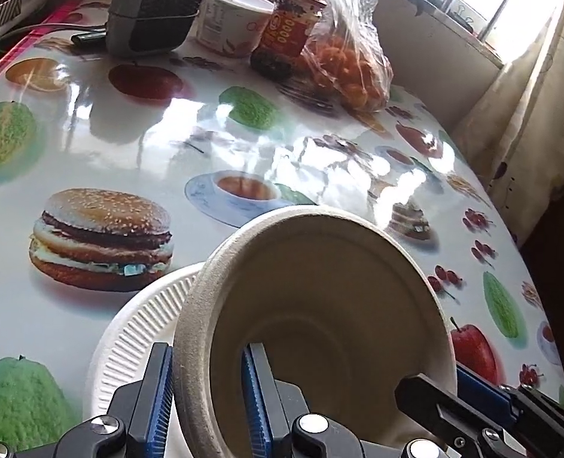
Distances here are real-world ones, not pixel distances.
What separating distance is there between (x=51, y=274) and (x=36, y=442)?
0.326 ft

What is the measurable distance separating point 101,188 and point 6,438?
0.181m

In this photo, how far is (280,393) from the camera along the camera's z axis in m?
0.090

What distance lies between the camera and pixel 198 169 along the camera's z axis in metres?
0.296

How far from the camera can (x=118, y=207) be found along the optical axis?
23.6 cm

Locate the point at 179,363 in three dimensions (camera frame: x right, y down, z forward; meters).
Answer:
(-0.028, 0.038, 0.097)

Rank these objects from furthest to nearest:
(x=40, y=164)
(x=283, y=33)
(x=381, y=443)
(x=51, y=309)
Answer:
(x=283, y=33) → (x=40, y=164) → (x=51, y=309) → (x=381, y=443)

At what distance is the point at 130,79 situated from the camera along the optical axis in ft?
1.141

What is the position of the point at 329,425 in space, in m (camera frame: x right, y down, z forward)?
(0.013, 0.045, 0.078)

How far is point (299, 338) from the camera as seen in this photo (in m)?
0.174

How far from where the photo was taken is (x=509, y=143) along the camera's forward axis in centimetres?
66.7

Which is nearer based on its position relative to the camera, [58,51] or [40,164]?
[40,164]

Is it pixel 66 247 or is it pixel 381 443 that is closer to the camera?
pixel 381 443

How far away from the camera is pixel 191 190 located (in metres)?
0.277

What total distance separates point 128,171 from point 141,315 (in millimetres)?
132

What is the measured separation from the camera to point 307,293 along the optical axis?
17.2 cm

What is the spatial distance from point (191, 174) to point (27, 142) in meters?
0.139

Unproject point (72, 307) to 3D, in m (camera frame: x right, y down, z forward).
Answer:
(-0.117, 0.043, 0.179)

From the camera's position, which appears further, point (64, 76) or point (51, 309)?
point (64, 76)

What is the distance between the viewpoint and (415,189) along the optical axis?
1.510ft

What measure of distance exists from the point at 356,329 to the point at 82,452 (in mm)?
144

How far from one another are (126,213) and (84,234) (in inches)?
1.37

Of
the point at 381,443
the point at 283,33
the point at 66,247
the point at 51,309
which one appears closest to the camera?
the point at 381,443
